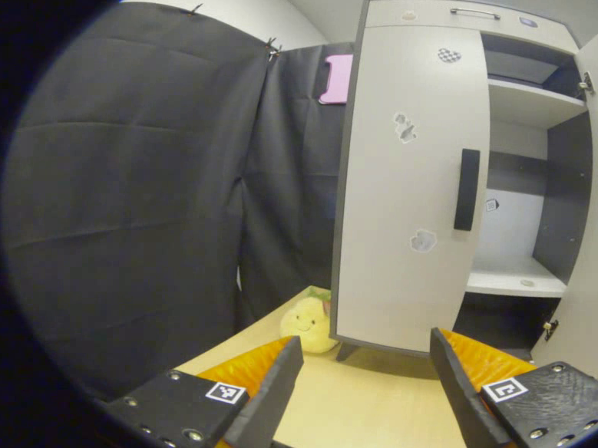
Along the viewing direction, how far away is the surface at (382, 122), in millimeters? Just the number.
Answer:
402
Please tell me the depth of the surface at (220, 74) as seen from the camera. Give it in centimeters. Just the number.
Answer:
89.5
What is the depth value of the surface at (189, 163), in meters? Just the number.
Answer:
0.900
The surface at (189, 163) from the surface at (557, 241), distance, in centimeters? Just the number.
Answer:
126.7
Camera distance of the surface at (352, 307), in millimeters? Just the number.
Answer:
511
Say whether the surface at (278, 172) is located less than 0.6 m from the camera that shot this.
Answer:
nope
